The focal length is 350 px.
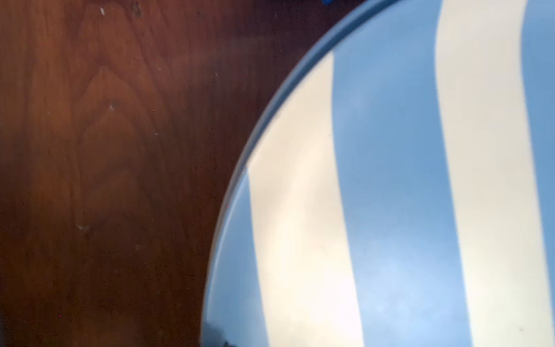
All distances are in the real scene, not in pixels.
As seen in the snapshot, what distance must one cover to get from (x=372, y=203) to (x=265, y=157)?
40mm

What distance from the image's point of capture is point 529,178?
139mm

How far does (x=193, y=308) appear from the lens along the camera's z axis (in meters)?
0.130

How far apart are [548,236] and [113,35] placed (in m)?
0.169

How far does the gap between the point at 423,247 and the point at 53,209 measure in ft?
0.409

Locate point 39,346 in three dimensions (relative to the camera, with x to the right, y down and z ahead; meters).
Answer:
(-0.081, 0.055, 0.107)

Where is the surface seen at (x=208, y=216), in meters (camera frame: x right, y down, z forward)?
(-0.027, 0.016, 0.133)

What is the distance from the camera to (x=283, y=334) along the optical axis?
0.359 feet

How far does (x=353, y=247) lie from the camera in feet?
0.384

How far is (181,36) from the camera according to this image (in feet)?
0.420

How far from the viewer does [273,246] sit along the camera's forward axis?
0.347ft

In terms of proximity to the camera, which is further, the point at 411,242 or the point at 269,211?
the point at 411,242

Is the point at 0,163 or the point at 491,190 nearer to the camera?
the point at 0,163

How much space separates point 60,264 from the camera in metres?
0.110

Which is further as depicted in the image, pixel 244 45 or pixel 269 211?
pixel 244 45

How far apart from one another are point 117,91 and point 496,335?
0.513 feet

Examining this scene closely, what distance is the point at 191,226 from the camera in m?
0.130

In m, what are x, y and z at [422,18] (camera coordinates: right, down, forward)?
(0.041, -0.042, 0.111)

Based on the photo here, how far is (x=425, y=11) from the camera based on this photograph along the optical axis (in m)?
0.111

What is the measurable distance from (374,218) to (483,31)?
0.209ft
